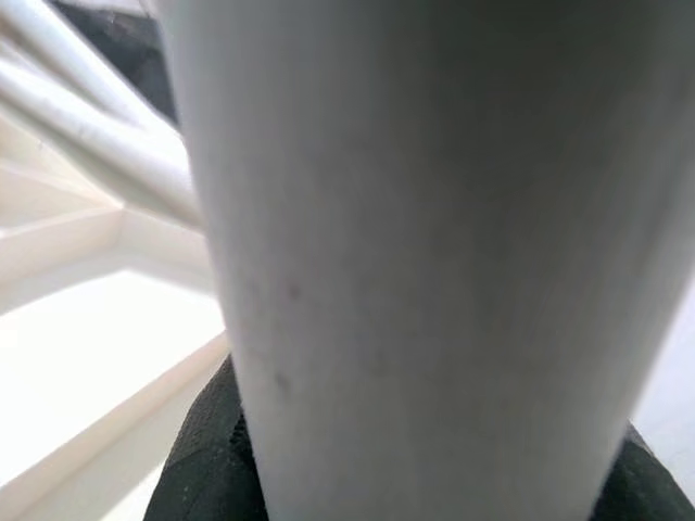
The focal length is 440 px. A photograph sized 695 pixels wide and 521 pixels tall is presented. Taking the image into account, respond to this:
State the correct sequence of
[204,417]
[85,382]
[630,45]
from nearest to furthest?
[630,45], [204,417], [85,382]

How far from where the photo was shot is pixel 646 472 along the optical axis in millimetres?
63

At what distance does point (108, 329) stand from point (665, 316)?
233 mm

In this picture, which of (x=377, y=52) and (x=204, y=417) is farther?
(x=204, y=417)

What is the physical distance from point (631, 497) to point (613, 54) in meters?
0.059

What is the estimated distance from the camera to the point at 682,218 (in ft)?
0.166

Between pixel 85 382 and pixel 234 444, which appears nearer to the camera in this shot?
pixel 234 444

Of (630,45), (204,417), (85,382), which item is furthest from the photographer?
(85,382)

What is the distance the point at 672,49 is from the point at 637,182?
0.014 meters

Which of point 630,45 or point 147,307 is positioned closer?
point 630,45

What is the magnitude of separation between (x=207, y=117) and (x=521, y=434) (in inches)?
2.18

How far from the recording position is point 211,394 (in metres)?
0.071

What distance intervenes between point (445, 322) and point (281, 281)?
2.0 cm

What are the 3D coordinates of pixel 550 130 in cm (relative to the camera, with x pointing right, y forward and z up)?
(2.1, 4.6, 1.3)

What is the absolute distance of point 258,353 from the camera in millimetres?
59

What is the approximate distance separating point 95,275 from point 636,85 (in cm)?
26.8

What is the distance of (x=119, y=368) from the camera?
20.5 cm

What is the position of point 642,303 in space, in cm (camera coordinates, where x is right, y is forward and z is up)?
(3.6, 5.3, -0.6)

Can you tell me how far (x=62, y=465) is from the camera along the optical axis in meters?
0.164

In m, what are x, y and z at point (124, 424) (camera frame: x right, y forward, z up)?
(-0.095, 0.187, -0.072)

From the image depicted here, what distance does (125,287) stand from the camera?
0.824ft

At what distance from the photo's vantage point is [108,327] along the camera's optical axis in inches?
8.78

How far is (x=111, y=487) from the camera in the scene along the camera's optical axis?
0.165 metres
